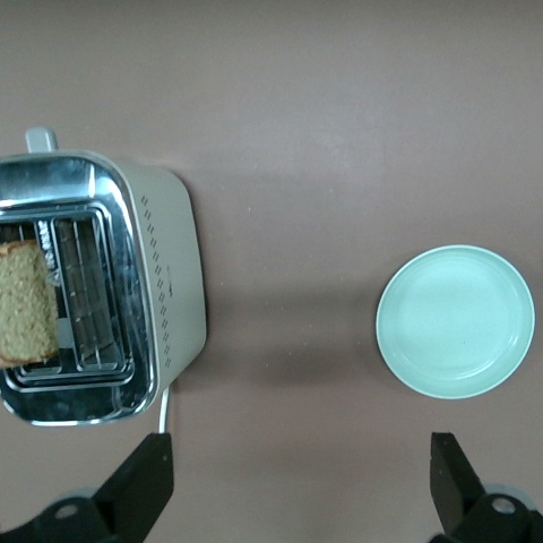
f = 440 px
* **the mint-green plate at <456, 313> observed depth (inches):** 22.3
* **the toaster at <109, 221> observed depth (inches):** 14.7
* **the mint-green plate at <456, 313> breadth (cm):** 19.9
